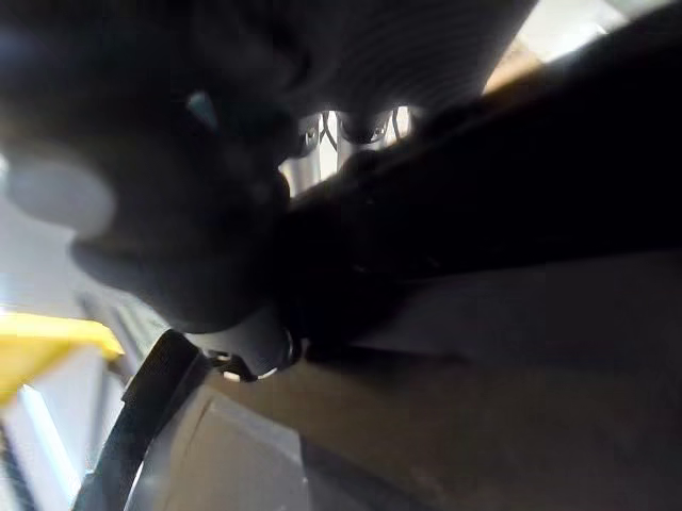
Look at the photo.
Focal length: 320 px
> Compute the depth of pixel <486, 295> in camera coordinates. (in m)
0.06 metres or so.
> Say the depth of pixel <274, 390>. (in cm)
About 10 centimetres from the camera.
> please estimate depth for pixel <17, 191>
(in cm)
4 centimetres, roughly.
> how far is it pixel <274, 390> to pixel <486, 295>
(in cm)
About 7 centimetres, straight-line.
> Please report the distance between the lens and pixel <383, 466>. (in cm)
Maybe 6 centimetres.
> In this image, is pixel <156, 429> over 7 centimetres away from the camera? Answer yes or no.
yes
